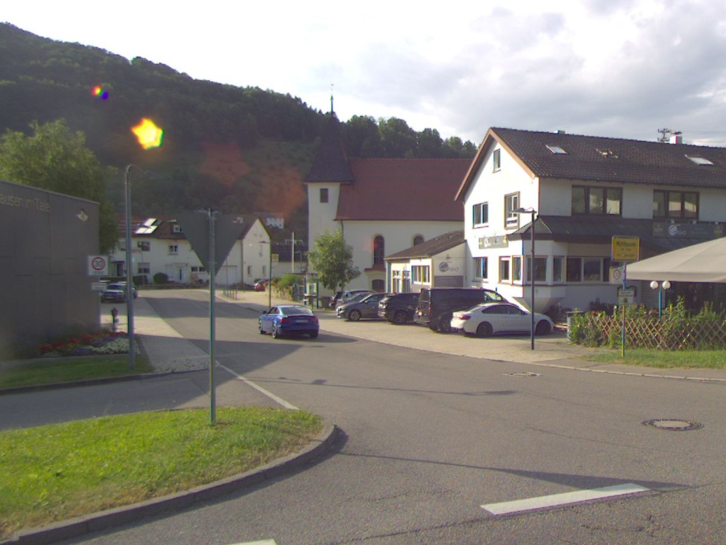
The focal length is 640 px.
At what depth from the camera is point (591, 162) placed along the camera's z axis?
103 ft

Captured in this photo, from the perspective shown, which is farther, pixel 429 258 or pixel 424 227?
pixel 424 227

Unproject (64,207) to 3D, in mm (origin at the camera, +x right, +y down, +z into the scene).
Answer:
(-12098, -2554, 28925)

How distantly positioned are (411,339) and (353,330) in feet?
16.0

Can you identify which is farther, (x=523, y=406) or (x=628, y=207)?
(x=628, y=207)

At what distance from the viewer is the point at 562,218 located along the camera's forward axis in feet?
97.0

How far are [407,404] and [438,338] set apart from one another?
14.8m

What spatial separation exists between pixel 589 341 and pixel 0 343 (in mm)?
17671

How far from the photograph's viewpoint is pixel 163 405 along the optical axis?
9986mm

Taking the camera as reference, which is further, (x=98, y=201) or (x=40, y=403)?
(x=98, y=201)

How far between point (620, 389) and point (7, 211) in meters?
22.1

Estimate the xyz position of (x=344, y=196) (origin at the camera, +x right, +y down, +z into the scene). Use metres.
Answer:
(-1.67, -7.29, 65.87)

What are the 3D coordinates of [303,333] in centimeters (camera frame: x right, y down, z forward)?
(-238, 246, 2744)

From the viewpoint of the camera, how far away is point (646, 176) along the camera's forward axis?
30479 mm

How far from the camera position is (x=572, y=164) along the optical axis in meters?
30.7

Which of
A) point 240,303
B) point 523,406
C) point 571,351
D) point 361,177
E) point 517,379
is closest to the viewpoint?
point 523,406

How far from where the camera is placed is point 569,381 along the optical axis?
39.0 feet

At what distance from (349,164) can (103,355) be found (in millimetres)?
51390

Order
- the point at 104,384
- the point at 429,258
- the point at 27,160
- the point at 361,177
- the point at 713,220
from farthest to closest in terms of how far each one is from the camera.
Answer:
1. the point at 361,177
2. the point at 27,160
3. the point at 429,258
4. the point at 713,220
5. the point at 104,384

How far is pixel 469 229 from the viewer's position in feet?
126

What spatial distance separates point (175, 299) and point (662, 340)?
1715 inches

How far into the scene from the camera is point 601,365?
1496 centimetres

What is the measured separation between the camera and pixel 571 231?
28.5 meters
